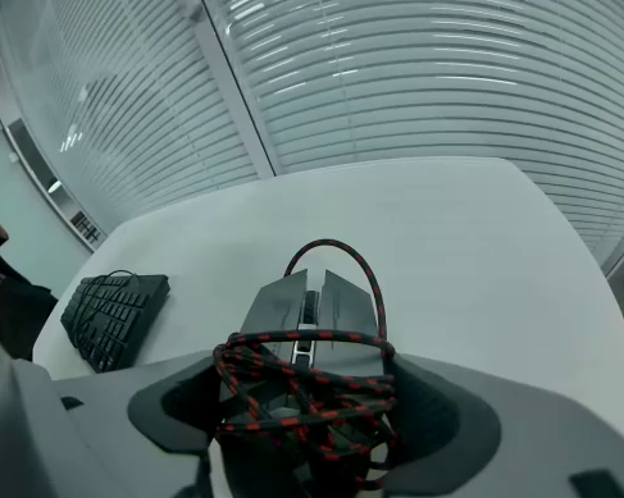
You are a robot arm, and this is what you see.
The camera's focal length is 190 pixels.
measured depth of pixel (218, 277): 7.7 inches
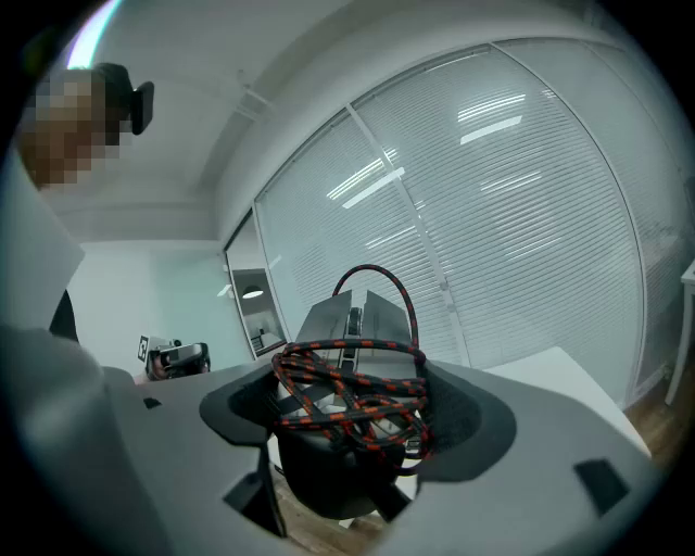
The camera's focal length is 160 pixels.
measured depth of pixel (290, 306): 49.8 inches
